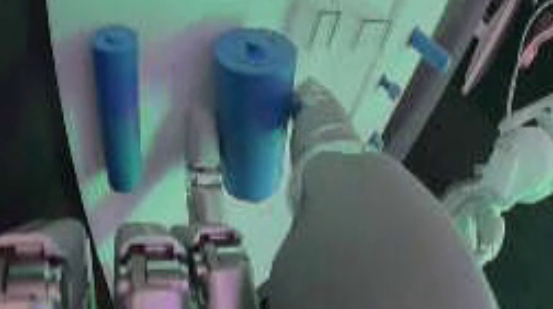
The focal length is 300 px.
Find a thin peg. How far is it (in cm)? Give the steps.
Location: (115, 104)
Opposite edges: (115, 27), (115, 191)
Apparent span = 191 − 27 = 164 px
Real span ≈ 4.8 cm
Depth = focal length × real span / apparent span = 300 × 4.8 / 164 = 8.8 cm
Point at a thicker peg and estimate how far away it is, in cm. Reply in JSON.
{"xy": [253, 108], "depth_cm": 11.4}
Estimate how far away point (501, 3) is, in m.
1.211
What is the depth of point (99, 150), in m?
0.106
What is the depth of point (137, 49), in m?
0.079
